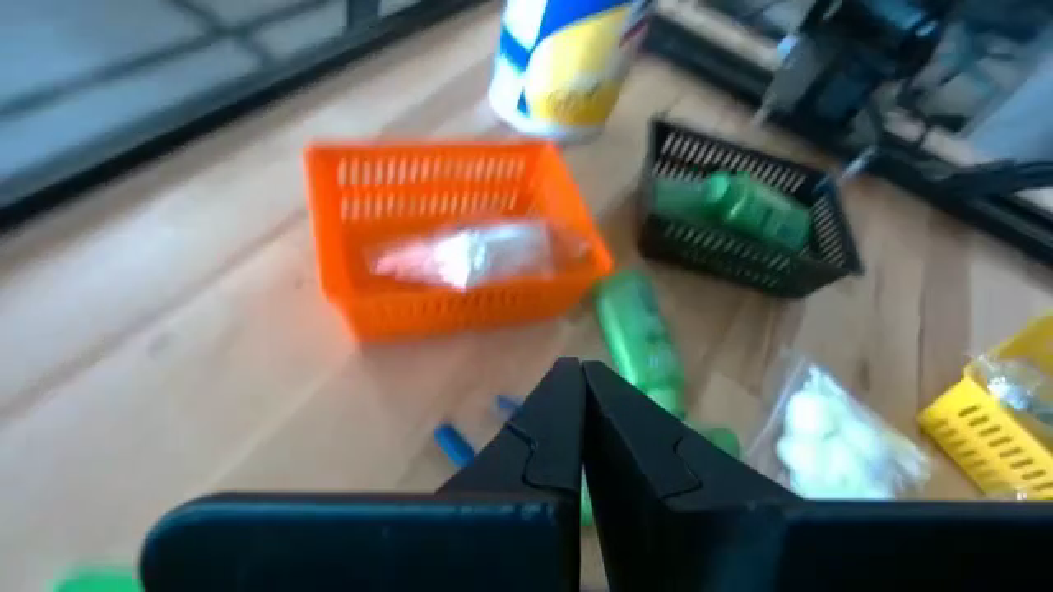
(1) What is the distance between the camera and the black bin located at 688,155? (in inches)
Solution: 16.3 in
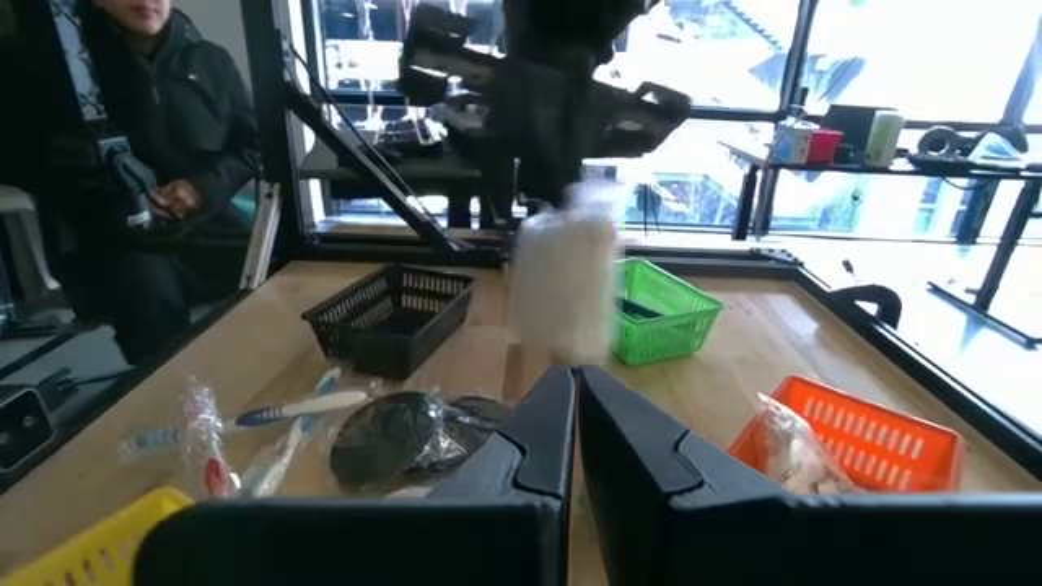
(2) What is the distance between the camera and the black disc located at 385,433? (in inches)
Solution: 14.9 in
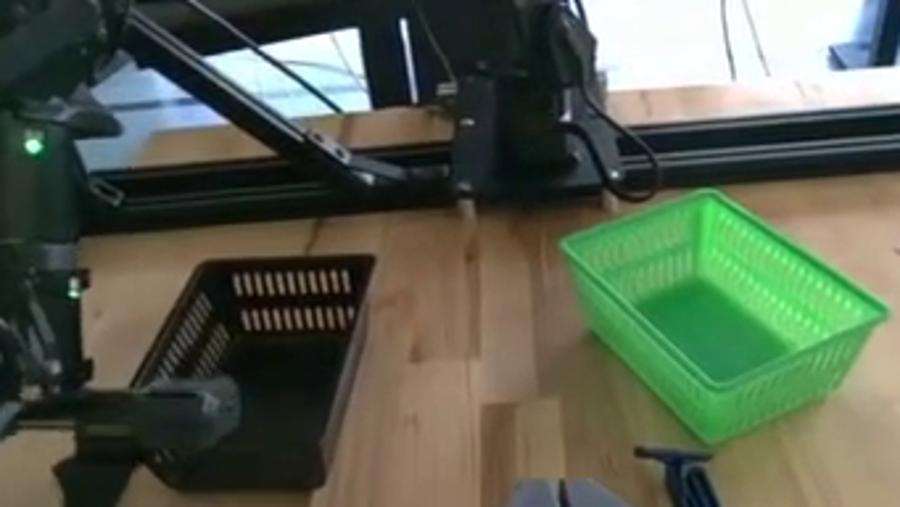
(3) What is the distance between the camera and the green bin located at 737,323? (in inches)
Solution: 20.0 in
